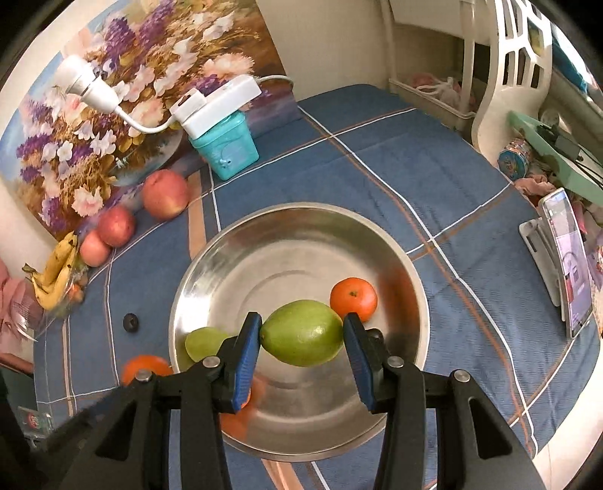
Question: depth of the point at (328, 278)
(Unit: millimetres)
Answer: 216

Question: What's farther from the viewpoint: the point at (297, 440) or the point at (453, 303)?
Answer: point at (453, 303)

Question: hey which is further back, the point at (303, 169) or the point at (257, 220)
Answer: point at (303, 169)

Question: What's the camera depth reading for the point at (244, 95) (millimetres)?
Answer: 244

